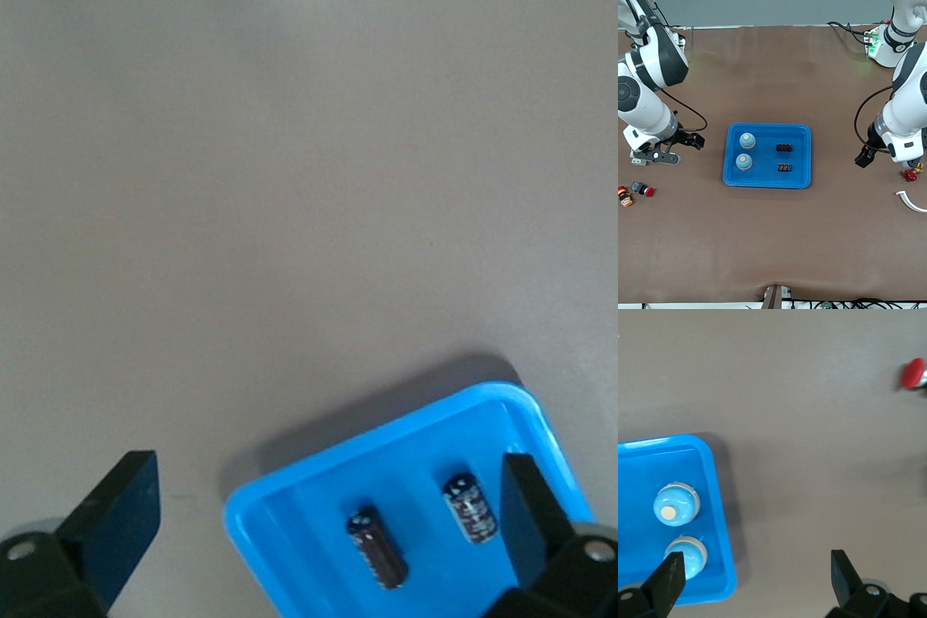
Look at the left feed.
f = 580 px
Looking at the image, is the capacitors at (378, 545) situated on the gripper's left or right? Right.
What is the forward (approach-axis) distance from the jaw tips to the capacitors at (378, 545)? 278 mm.
